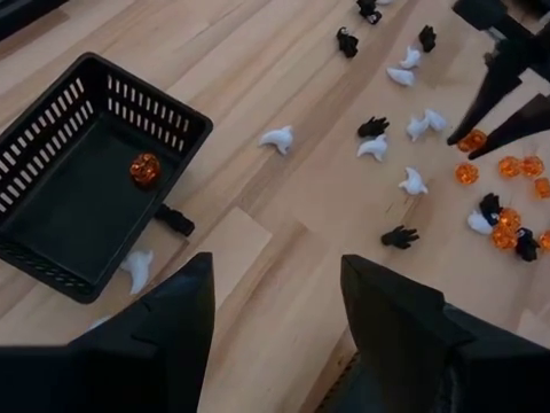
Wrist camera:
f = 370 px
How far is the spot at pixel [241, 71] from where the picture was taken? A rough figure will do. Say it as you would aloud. thirty-eight centimetres
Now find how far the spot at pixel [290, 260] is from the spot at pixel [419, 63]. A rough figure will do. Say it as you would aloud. thirty centimetres
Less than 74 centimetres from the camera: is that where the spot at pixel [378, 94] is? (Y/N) Y
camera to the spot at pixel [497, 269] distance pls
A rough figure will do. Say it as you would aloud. thirty-seven centimetres
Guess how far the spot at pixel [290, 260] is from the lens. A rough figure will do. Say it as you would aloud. thirty-two centimetres
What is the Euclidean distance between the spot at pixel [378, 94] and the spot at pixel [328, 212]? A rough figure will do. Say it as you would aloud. sixteen centimetres
